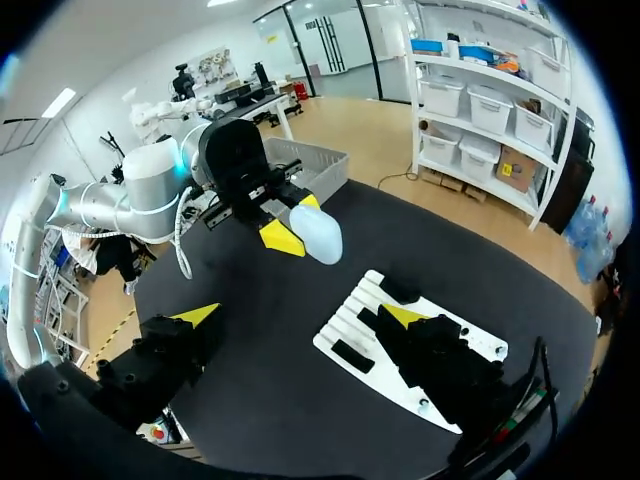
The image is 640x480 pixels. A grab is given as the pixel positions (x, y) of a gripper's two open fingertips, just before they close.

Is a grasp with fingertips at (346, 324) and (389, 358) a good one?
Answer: No

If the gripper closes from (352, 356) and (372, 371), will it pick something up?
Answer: No

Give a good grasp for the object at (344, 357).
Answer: [[343, 368], [362, 346]]

